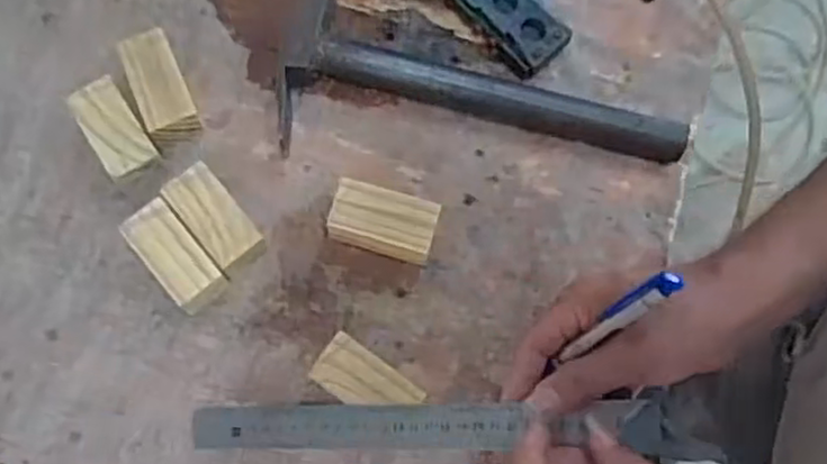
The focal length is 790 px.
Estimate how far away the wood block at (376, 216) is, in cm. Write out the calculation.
Edges: (330, 207), (434, 237)
True size ≈ 7.7 cm
Size in the image = √((434 - 330)² + (237 - 207)²) = 108 px
Distance = focal length × true size / size in the image = 790 × 7.7 / 108 = 56.3 cm
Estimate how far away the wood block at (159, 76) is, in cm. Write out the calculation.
Edges: (137, 34), (177, 135)
True size ≈ 7.9 cm
Size in the image = √((177 - 137)² + (135 - 34)²) = 109 px
Distance = focal length × true size / size in the image = 790 × 7.9 / 109 = 57.3 cm
